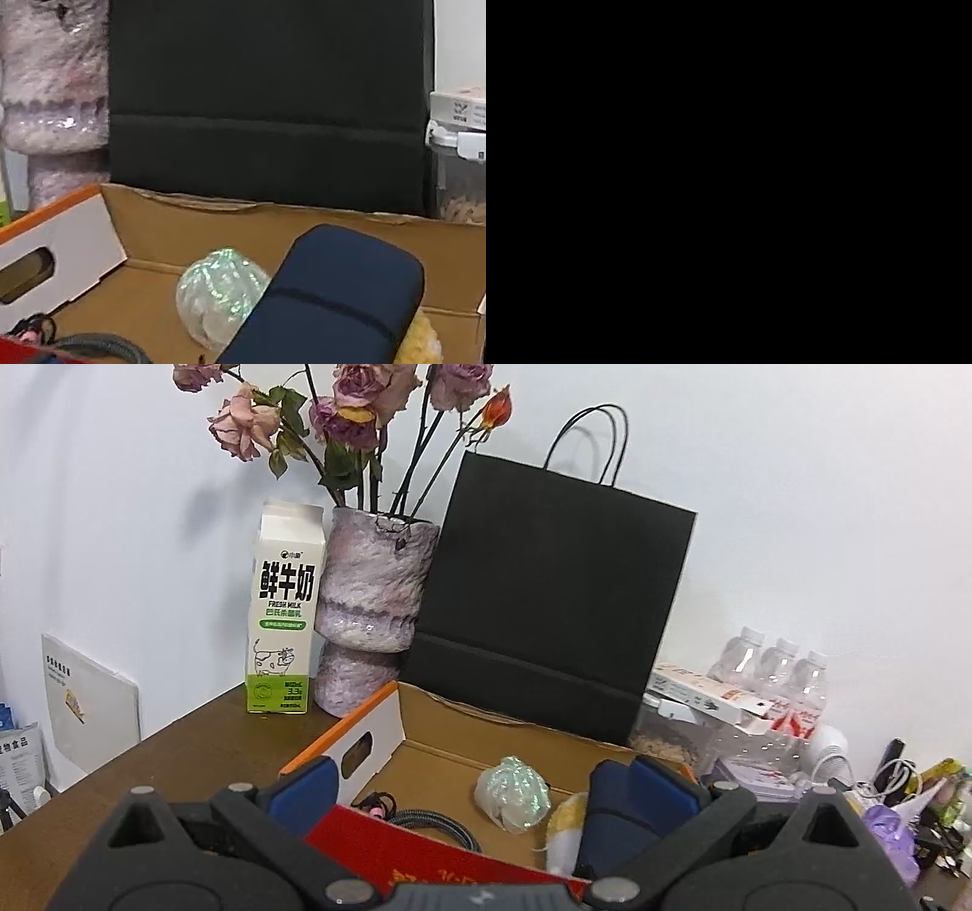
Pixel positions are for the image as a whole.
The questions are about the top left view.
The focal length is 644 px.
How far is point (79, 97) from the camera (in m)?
0.513
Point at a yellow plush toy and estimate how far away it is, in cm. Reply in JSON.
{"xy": [420, 355], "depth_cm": 32.7}
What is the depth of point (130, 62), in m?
0.495
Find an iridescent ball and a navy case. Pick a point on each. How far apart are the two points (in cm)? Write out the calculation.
Iridescent ball: pixel (222, 291), depth ≈ 38.5 cm
Navy case: pixel (321, 321), depth ≈ 28.8 cm
Offset across the image ≈ 5.4 cm
Depth offset = 38.5 − 28.8 = 9.7 cm
Total distance = √(offset across the image² + depth offset²) = √(5.4² + 9.7²) = 11.1 cm
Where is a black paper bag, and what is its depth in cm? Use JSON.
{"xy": [274, 19], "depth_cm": 44.5}
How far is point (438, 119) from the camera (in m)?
0.457
